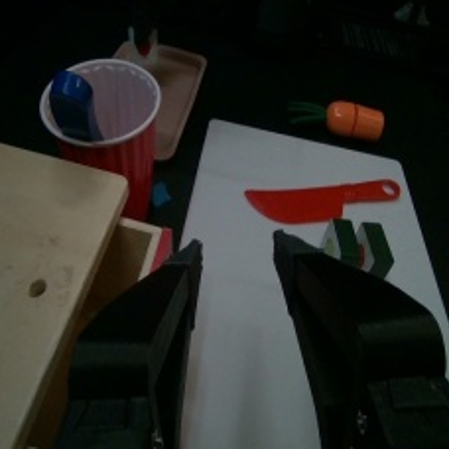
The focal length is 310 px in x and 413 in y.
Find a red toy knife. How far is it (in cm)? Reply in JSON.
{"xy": [318, 199], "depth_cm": 35.7}
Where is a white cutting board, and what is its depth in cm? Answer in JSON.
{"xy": [241, 174], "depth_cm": 37.1}
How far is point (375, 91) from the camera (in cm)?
51.3
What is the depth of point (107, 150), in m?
0.229
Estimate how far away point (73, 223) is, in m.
0.182
